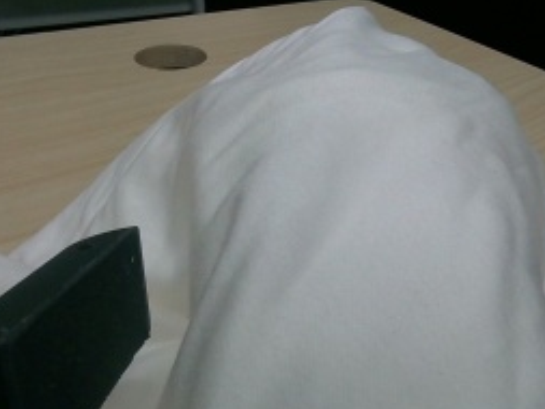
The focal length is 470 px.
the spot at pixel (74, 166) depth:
23.2 centimeters
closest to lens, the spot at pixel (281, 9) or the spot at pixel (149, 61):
the spot at pixel (149, 61)
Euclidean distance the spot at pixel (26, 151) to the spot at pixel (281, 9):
29.1 centimeters
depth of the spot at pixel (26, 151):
24.1 centimeters
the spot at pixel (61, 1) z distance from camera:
177.6 centimeters
